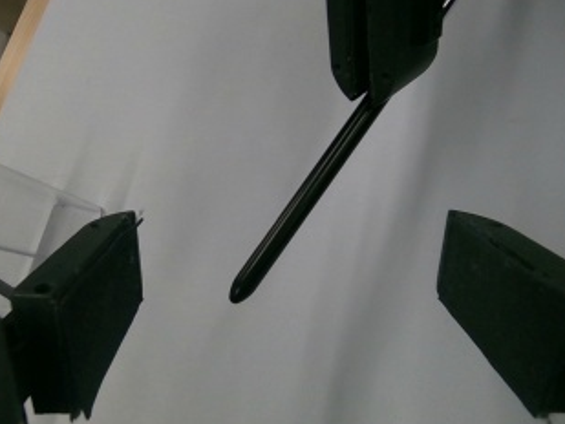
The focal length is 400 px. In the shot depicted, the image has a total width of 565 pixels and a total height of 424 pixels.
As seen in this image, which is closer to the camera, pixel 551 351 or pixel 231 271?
pixel 551 351

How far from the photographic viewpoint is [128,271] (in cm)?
8.8

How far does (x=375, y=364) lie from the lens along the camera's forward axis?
0.17 metres

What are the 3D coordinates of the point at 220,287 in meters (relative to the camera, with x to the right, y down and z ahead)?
(-0.034, 0.041, 0.215)

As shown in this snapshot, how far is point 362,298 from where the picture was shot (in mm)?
186

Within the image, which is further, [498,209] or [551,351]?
[498,209]

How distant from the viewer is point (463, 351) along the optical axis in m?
0.17

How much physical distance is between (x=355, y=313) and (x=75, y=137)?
0.846ft

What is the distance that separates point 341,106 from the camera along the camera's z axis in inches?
8.73

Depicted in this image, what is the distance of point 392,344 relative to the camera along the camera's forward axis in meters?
0.17

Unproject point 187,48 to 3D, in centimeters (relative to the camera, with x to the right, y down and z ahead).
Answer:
(-7.1, -12.1, 28.7)

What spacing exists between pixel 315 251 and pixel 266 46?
14.2cm

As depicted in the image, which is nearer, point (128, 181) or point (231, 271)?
point (231, 271)

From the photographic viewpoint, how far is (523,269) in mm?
74

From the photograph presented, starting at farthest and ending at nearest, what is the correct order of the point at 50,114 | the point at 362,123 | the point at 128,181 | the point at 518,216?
the point at 50,114
the point at 128,181
the point at 518,216
the point at 362,123

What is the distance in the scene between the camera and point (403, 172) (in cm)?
19.7

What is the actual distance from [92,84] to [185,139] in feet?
0.42

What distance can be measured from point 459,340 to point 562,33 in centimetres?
14.5

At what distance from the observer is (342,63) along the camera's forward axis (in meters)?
0.13

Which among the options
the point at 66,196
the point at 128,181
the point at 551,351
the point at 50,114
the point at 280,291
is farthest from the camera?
the point at 50,114

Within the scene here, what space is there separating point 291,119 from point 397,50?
12.0 cm

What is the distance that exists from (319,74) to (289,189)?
0.07 meters

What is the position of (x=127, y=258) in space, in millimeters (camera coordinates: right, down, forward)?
(-35, 10, 86)
